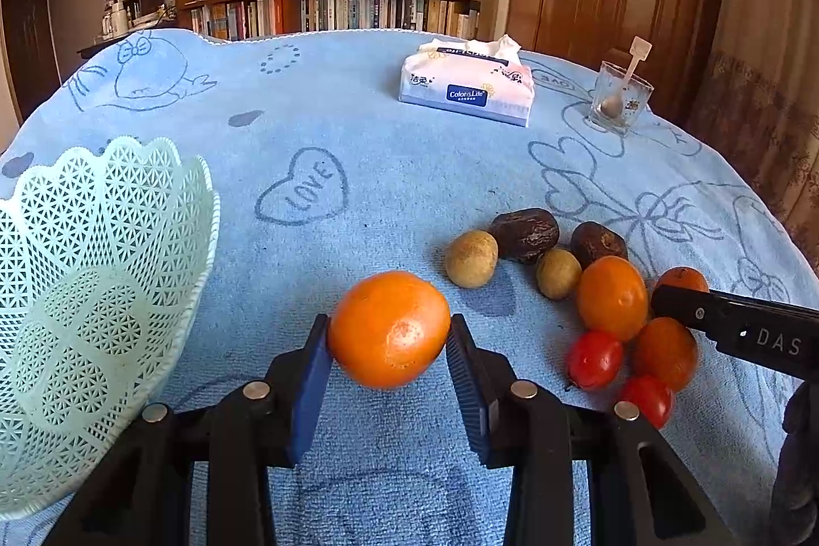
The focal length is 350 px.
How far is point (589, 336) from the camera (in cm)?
13.1
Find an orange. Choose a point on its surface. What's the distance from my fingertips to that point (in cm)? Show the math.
Where the fingertips would meet: at (386, 327), depth: about 13.1 cm
Orange: at (389, 325), depth: about 10.0 cm
Forward = object depth - fingertip depth = 10.0 - 13.1 = -3.1 cm
Right of the fingertips: about 0.1 cm
Down from the fingertips: about -0.9 cm
Total distance = sqrt(forward^2 + right^2 + down^2) = sqrt((-3.1)^2 + 0.1^2 + (-0.9)^2) = 3.2 cm
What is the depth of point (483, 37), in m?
1.055
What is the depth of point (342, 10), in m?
1.196
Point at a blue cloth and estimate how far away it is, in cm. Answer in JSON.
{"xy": [389, 512], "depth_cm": 9.3}
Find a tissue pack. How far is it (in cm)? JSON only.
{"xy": [474, 78], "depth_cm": 29.1}
